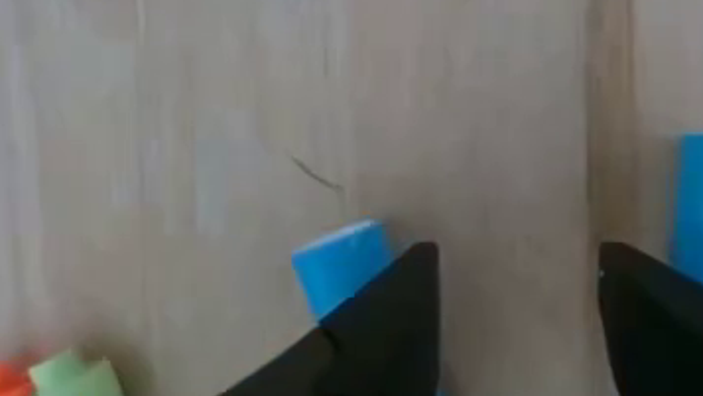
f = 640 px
[request] How far are pixel (570,235) and pixel (97,343) from each other? Use meters.
[reply] Roughly 0.107 m in a straight line.
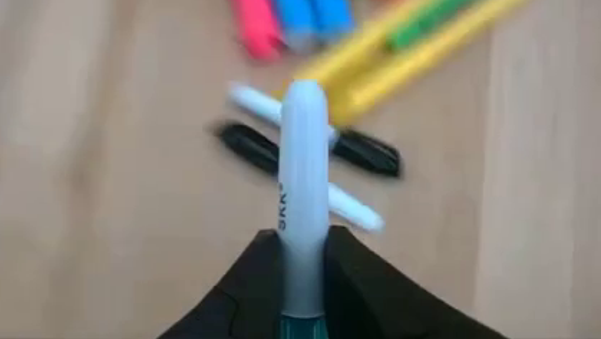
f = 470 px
[request] How far are pixel (560,333) and pixel (158,206) from each other? Use meters.
[reply] Roughly 0.196 m in a straight line.
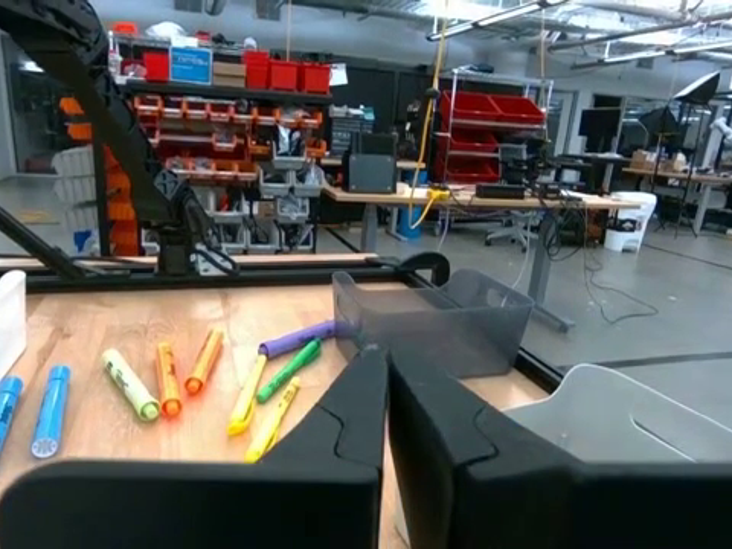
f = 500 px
[request] How far are pixel (6,299) and pixel (133,263) from each other? Use meters.
[reply] Roughly 0.328 m in a straight line.
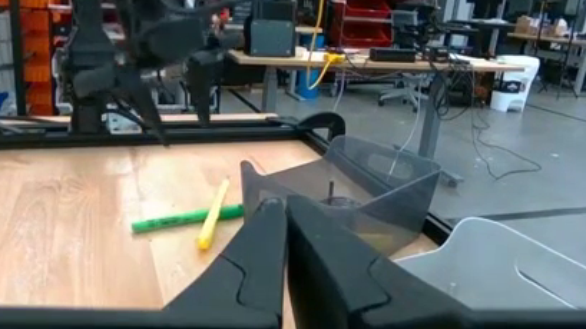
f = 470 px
[request] How far are pixel (195,262) and pixel (353,180) from each other? Use meters.
[reply] Roughly 0.267 m in a straight line.
